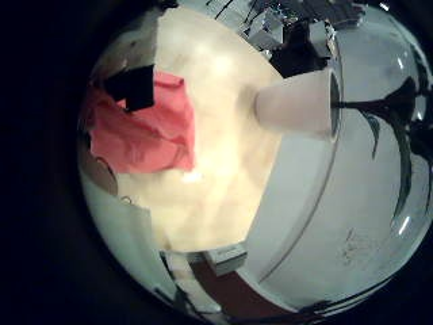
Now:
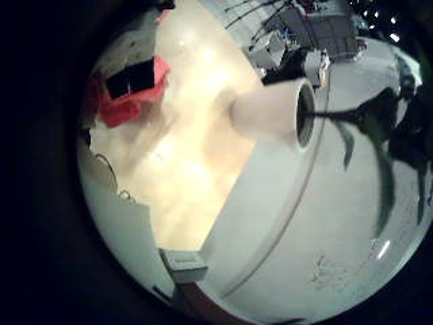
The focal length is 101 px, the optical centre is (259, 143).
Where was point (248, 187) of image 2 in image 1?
[276, 171]
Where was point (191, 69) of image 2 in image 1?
[203, 77]
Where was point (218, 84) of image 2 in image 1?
[236, 84]
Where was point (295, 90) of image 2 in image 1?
[325, 83]
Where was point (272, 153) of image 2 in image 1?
[295, 135]
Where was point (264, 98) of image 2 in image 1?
[289, 91]
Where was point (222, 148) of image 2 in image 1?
[254, 146]
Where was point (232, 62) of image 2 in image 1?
[242, 57]
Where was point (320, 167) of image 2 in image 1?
[344, 143]
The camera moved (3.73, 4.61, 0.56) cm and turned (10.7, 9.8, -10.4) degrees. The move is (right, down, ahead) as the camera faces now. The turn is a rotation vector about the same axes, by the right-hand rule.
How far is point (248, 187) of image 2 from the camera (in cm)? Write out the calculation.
Same point in image 1: (276, 171)
Lens distortion: small
Without the rotation = (276, 171) rotated by (-10.7, -9.8, 10.4) degrees = (252, 193)
Disparity in y = 193 - 187 = 6 px, too small to triangulate
Depth by eye ~ 81.0 cm
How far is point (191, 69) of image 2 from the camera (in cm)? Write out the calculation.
Same point in image 1: (203, 77)
Lens distortion: too large to triangulate
Depth by eye ~ 19.1 cm
